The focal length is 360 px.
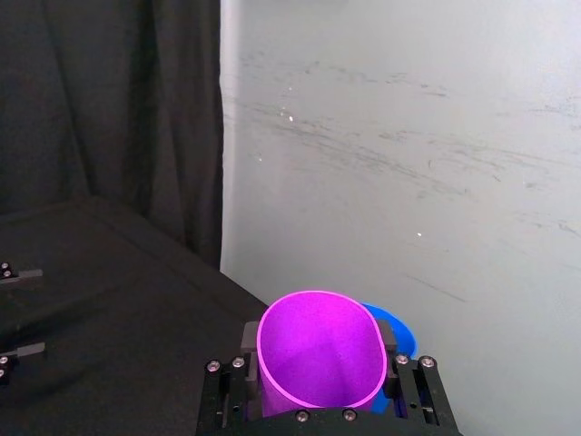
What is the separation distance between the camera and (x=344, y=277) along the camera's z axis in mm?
787

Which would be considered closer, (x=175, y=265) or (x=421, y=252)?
(x=175, y=265)

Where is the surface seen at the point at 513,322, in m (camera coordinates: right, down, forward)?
(0.360, 0.167, 0.571)

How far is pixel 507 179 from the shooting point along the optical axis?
51.4 cm

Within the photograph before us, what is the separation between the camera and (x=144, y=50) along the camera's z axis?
0.70m

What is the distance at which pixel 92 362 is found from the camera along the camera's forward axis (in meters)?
0.39

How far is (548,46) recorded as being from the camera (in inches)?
17.34

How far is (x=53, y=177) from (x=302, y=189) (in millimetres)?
503

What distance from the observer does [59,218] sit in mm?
671

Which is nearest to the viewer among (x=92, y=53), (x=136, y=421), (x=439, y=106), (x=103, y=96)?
(x=136, y=421)

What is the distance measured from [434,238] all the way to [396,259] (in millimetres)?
91

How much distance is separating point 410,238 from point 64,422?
557mm

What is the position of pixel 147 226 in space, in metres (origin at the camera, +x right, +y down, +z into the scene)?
(-0.266, 0.015, 0.667)

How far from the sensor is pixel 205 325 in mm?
459

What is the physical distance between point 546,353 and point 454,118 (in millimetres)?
393

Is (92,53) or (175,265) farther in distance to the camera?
(92,53)

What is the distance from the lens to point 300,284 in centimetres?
89.7

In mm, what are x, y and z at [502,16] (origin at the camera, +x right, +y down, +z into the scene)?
(277, -263, 462)

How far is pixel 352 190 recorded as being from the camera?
70.1cm

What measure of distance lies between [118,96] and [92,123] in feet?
0.24

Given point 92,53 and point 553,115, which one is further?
point 92,53

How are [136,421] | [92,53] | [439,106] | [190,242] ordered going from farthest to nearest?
[190,242], [92,53], [439,106], [136,421]

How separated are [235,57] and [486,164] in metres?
0.57
